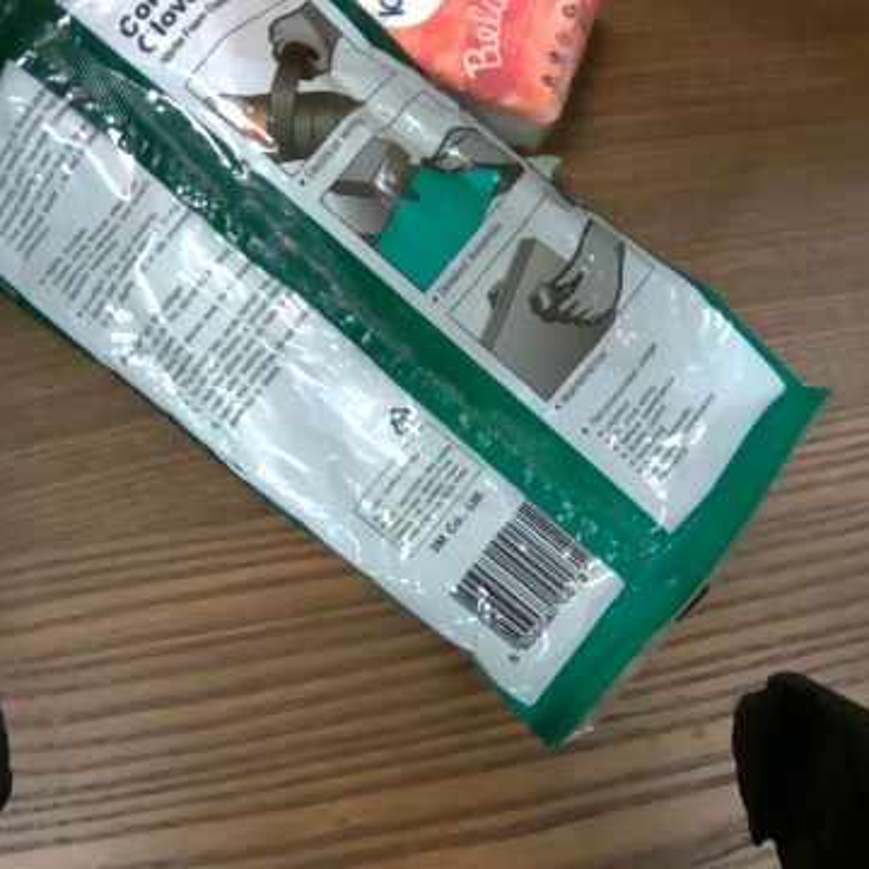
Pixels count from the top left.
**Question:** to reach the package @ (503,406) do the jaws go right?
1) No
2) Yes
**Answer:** 2) Yes

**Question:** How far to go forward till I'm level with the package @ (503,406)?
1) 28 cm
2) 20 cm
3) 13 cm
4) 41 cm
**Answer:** 3) 13 cm

